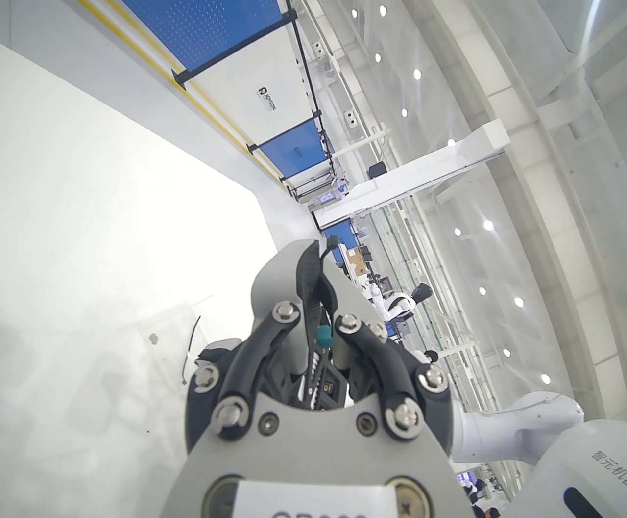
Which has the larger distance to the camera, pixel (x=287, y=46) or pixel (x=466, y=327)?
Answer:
Pixel (x=466, y=327) is the farther one.
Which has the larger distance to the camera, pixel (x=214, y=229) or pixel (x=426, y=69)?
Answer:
Pixel (x=426, y=69) is the farther one.
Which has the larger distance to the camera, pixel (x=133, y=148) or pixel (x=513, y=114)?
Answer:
Pixel (x=513, y=114) is the farther one.
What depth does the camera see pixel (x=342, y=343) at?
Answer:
About 0.3 ft from the camera.
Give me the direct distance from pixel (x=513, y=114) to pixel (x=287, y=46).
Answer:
Roughly 10.9 ft in a straight line.
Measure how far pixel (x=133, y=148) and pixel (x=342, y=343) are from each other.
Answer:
roughly 1.5 ft
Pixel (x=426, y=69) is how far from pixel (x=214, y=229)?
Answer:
I get 17.9 ft.
